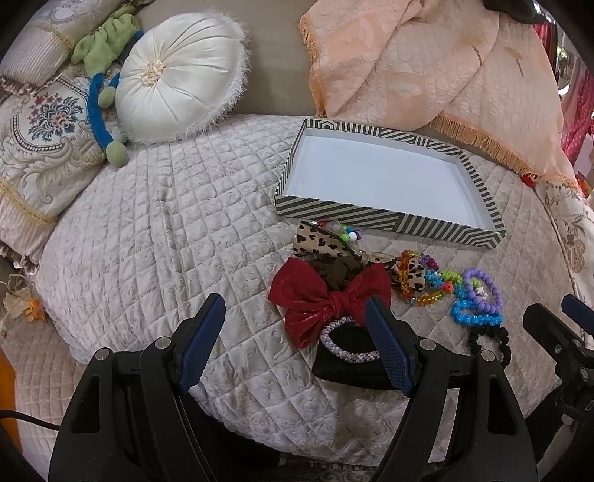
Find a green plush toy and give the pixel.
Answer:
[108, 40]

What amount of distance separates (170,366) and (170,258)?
0.702 ft

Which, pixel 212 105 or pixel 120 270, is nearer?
pixel 120 270

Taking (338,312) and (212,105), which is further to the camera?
(212,105)

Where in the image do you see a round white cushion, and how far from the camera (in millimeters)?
(178, 85), 357 millimeters

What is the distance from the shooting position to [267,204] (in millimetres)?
303

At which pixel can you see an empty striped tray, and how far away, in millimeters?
(371,219), 255 millimeters

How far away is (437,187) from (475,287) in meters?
0.187

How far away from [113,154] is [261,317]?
515 millimetres

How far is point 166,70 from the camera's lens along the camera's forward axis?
34.4 centimetres

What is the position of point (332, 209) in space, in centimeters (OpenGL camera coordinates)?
(4.3, 3.9, -25.6)

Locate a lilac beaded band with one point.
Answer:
(345, 345)

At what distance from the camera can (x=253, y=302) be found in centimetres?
21.5

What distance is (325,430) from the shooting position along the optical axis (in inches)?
5.84

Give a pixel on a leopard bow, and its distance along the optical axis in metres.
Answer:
(319, 241), 0.219 metres

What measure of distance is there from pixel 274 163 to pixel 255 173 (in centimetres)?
3.9

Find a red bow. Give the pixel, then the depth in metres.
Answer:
[327, 296], 0.189 metres

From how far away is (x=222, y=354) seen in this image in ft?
0.621

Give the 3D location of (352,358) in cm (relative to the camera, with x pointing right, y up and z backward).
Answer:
(4.2, -8.2, -14.5)

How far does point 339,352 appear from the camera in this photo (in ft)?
0.495

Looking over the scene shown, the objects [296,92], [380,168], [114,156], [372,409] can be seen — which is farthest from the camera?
[296,92]

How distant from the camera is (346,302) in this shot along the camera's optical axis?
0.596 feet

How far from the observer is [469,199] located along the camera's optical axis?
0.306 m
